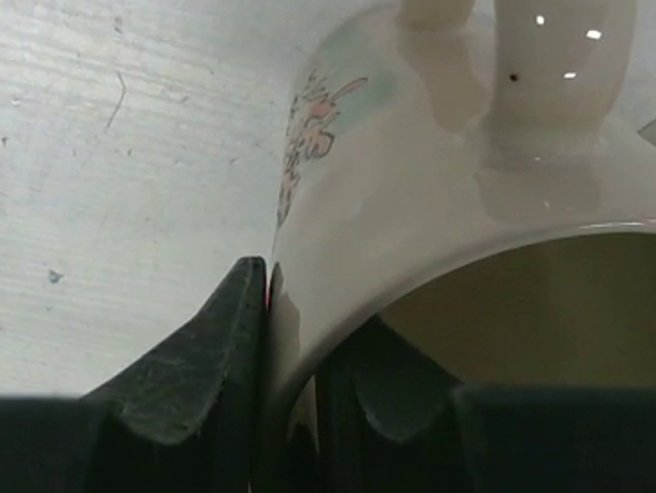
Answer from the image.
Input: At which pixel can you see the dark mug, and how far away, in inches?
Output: Can't see any dark mug.
Input: Is the fingertip distance to the mug @ (526, 223) shorter than 7 in? True or false?
Output: True.
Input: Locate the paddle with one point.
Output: Not found.
